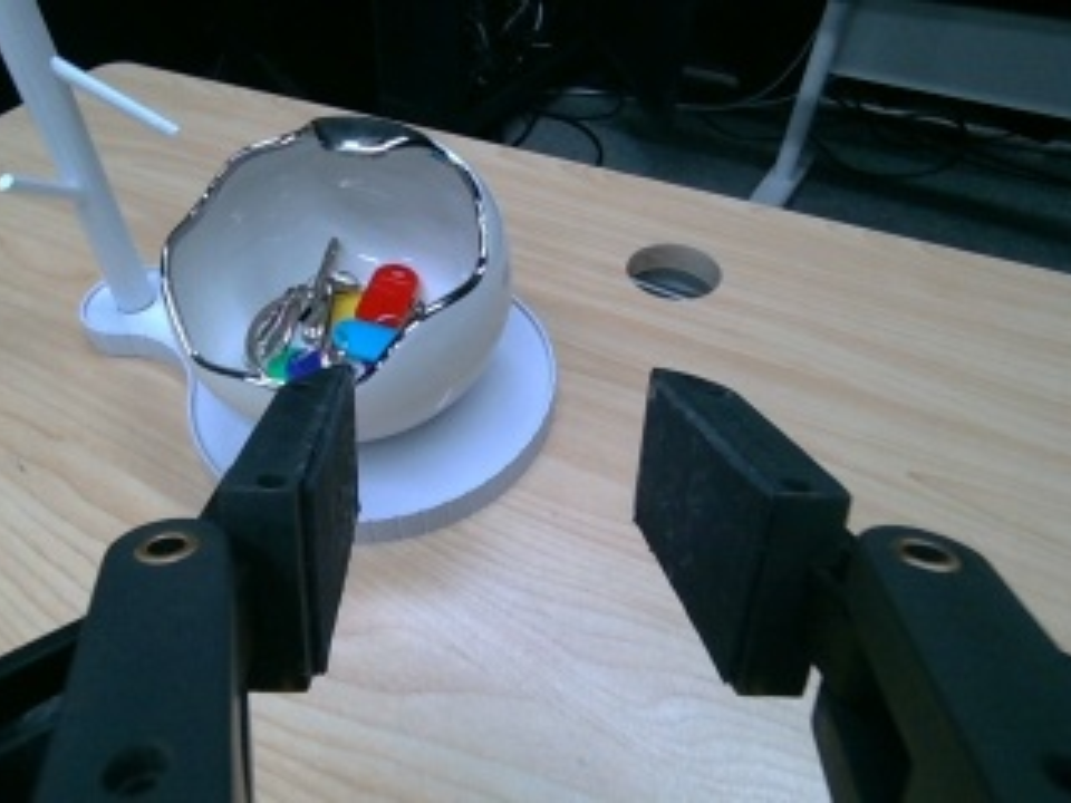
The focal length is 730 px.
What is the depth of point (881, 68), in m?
1.354
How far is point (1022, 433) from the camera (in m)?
0.305
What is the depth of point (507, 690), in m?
0.246
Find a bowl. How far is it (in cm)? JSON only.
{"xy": [336, 259], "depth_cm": 34.5}
